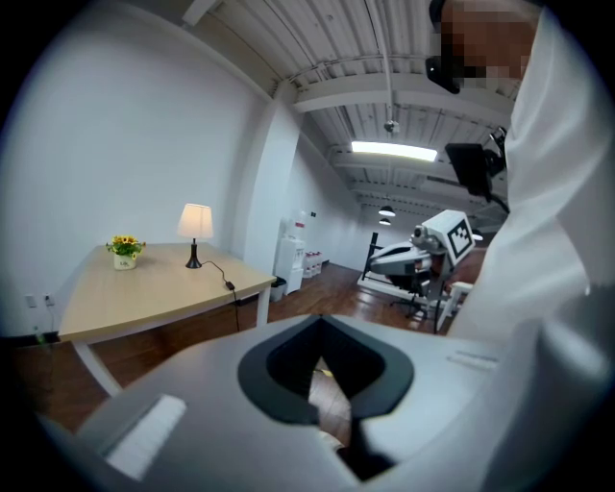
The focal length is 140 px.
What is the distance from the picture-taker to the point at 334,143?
8.683ft

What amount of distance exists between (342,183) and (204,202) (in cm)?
360.7

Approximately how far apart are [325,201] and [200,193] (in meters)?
2.610

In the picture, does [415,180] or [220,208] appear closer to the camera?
[220,208]

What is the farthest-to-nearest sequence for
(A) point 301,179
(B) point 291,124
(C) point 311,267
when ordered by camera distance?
(C) point 311,267 → (A) point 301,179 → (B) point 291,124

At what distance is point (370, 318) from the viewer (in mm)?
1768

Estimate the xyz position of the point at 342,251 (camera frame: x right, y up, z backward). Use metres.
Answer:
(1.110, -0.276, -5.026)

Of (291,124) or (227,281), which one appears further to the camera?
(291,124)

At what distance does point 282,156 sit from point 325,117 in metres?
1.226

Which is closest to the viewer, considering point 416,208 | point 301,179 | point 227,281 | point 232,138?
point 227,281

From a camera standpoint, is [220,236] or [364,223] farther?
[364,223]

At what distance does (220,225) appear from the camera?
4.490 feet

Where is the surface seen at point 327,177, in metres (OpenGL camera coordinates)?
(0.368, 1.509, -3.123)

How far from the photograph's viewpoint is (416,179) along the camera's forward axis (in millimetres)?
3041

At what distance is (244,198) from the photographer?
4.696 feet

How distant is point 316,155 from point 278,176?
142.8 cm

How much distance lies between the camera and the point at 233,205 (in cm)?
145.3

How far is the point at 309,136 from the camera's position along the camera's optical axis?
2.104 metres

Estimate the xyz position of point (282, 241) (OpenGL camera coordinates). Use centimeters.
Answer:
(-39.6, 2.6, -202.8)

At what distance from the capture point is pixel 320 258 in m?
3.375

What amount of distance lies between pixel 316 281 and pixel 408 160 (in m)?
2.996

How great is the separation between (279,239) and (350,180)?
342.1 cm

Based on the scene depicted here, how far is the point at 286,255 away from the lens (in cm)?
200.8
